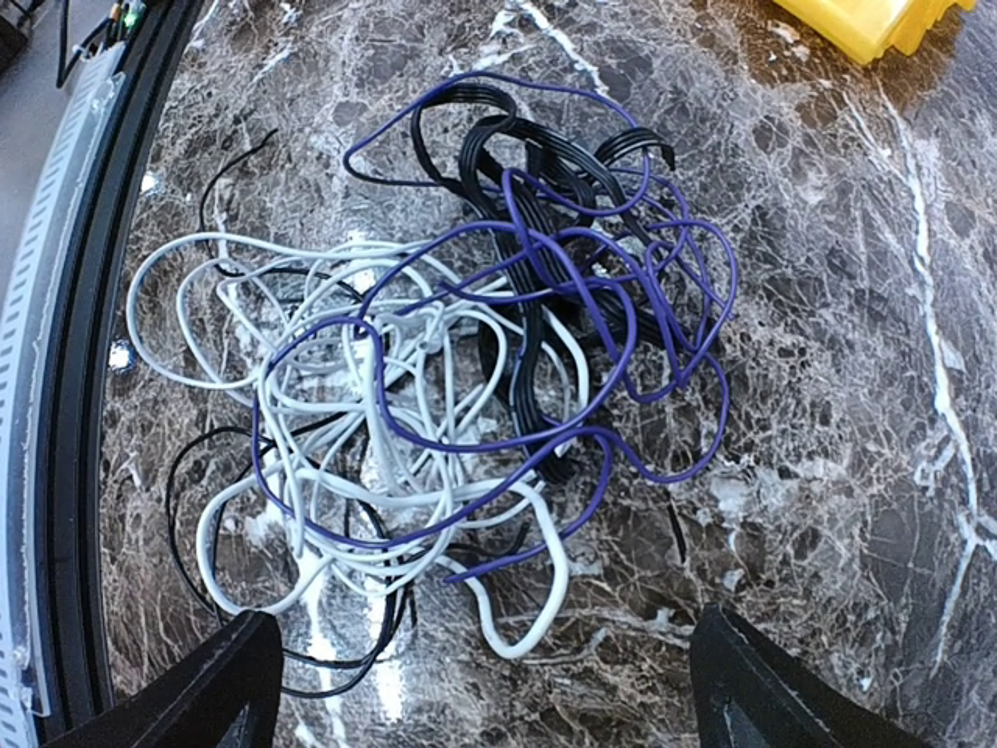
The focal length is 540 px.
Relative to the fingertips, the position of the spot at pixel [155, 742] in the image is lower.
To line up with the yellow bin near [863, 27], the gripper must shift right.
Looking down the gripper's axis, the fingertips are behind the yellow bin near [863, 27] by 11.4 cm.
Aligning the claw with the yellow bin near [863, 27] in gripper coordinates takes 13.9 cm right and 14.6 cm up.
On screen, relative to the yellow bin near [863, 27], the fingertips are lower.
